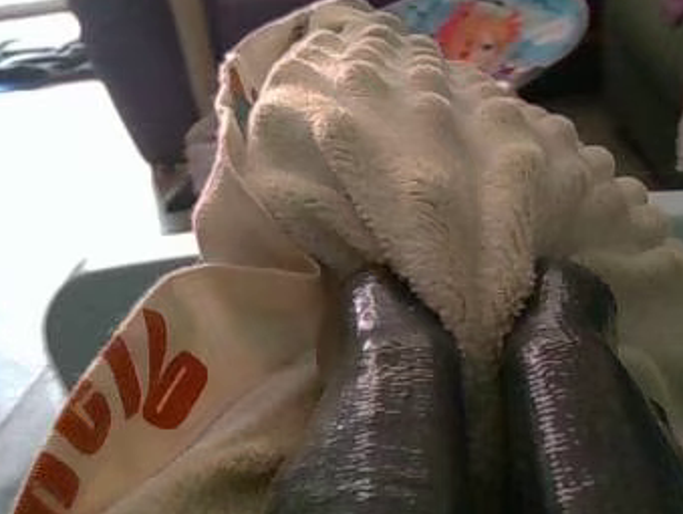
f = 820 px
Query: Is the spot at pixel 393,440 farther from the camera than the spot at pixel 305,105, or is it the other way around?
Result: The spot at pixel 305,105
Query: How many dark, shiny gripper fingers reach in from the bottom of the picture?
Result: Two fingers
Query: What's the z-distance of the point seen at 109,422 from the camera, in centimeters? No need to be exact. Don't use digits.
Result: Eleven centimetres
Query: the spot at pixel 577,422 vs the spot at pixel 557,47, which is further away
Result: The spot at pixel 557,47
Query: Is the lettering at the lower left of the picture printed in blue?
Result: No, the lettering is red.
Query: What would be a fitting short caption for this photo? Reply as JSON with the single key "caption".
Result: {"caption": "A gripper's dark fingers pressing into a cream towel with red lettering"}
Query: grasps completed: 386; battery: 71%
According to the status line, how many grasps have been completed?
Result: The status line says 386 grasps have been completed.
